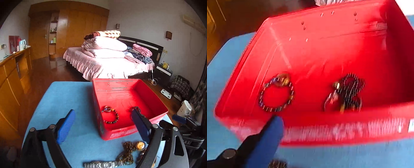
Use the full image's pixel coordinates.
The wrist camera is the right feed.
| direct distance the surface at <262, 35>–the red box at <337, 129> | 233 mm |
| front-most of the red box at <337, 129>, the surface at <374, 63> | the red box at <337, 129> |
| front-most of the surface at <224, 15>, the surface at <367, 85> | the surface at <367, 85> |
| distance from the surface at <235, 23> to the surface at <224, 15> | 214 mm |
